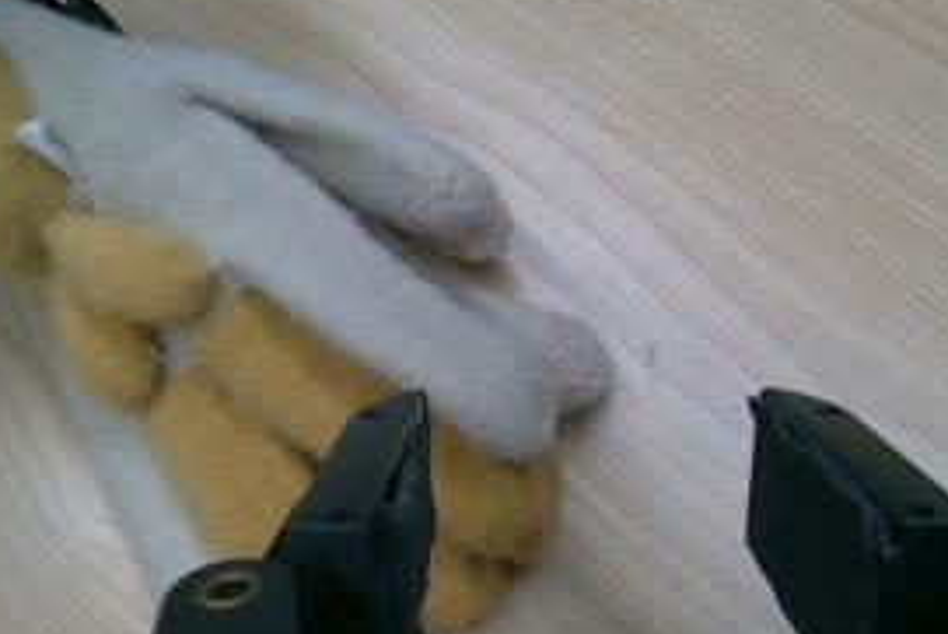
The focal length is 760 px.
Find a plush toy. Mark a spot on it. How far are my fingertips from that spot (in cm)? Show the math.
Where the fingertips would meet: at (586, 454), depth ≈ 11.2 cm
Plush toy: at (92, 155), depth ≈ 14.3 cm
Forward = object depth − fingertip depth = 14.3 − 11.2 = 3.1 cm
Right of the fingertips ≈ -9.1 cm
Down from the fingertips ≈ -5.4 cm
Straight-line distance = √(forward² + right² + down²) = √(3.1² + (-9.1)² + (-5.4)²) = 11.0 cm
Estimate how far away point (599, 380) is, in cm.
16.1
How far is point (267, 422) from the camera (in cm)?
14.8
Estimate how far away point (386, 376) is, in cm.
13.9
